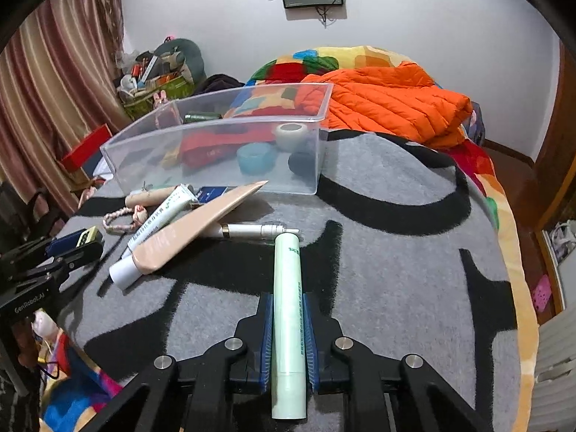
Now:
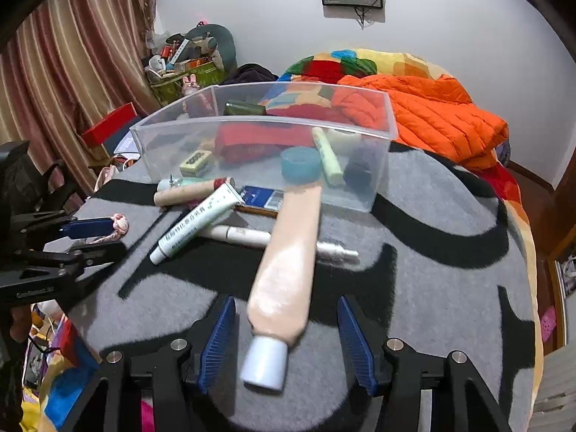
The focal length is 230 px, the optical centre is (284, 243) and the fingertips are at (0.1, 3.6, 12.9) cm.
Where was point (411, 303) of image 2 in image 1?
[359, 274]
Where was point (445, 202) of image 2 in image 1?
[397, 177]
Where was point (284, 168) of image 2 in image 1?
[241, 167]
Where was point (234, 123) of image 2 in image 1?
[193, 130]
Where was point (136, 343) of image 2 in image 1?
[111, 332]
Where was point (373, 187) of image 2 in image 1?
[315, 170]
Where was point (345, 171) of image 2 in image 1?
[289, 160]
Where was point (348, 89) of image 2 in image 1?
[307, 87]
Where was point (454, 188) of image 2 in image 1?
[406, 164]
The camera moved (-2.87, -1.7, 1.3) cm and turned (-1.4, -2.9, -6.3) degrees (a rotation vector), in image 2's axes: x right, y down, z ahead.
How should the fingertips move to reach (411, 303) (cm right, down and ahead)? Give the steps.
In image 1: (359, 274)
Lens distortion: too large to triangulate
Depth by eye ≈ 12.7 cm
Right of the camera ≈ 8.2 cm
Down from the camera ≈ 3.8 cm
From the fingertips = (right, down, depth) - fingertips = (8.2, 3.8, 12.7) - (0.1, 3.6, 12.9) = (8.1, 0.2, -0.2) cm
Between the fingers? no
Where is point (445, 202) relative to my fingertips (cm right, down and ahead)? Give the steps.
In image 1: (397, 177)
Lens distortion: too large to triangulate
Depth by eye ≈ 18.2 cm
Right of the camera ≈ 15.8 cm
Down from the camera ≈ -4.0 cm
From the fingertips = (right, down, depth) - fingertips = (15.8, -4.0, 18.2) - (0.1, 3.6, 12.9) = (15.7, -7.6, 5.3) cm
Between the fingers? no
